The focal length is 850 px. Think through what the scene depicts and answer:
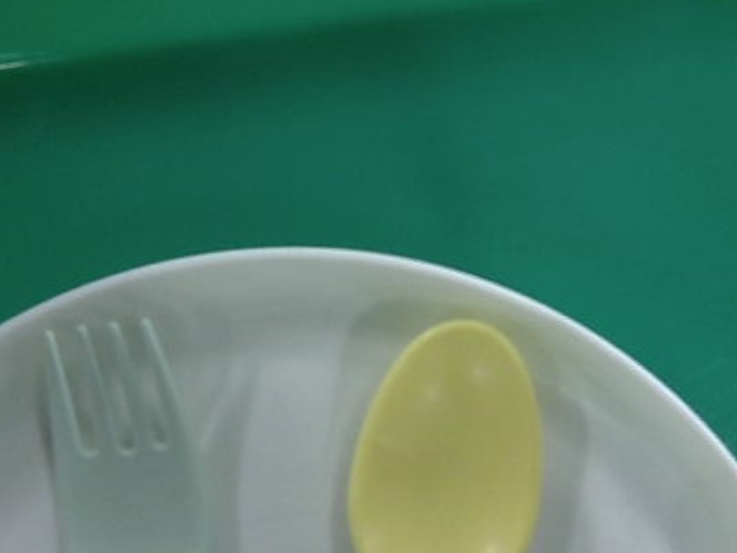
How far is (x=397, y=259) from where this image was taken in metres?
0.142

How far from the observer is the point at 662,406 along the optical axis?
0.141 metres

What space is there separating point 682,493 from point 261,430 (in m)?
0.075

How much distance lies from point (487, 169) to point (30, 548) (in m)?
0.108

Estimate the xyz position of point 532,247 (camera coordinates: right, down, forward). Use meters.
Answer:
(0.031, -0.006, 0.160)

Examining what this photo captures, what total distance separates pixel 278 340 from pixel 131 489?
1.47 inches

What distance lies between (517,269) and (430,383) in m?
0.029

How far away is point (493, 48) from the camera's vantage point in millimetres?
159

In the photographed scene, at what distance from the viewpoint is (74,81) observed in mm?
162

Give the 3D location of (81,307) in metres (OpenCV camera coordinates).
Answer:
(-0.048, 0.005, 0.148)

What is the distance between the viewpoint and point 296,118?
161 mm

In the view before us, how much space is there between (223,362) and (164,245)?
0.026 meters

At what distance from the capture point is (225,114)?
162 millimetres

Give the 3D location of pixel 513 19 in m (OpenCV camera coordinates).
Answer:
(0.027, -0.049, 0.159)

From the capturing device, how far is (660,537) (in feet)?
0.491

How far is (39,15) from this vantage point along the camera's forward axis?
0.499ft

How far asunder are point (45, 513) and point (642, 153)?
128 mm

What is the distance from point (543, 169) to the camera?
0.159m
